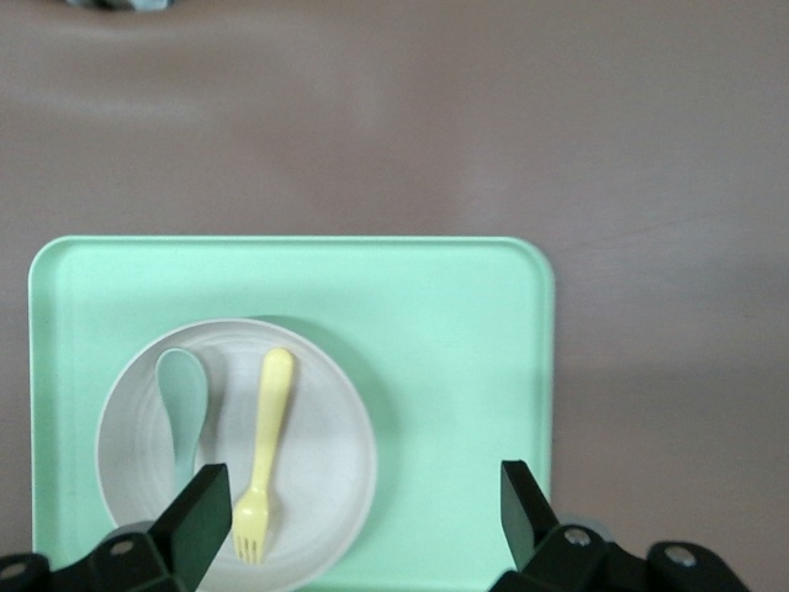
(1) Pushed sideways the long way to the frame's border, which border does the spoon near column 183, row 400 hit, left or right?
1. left 2. right
Solution: 2
(2) From the camera's view, which side of the spoon near column 183, row 400, left or right, is farther from the gripper?
1. right 2. left
Solution: 2
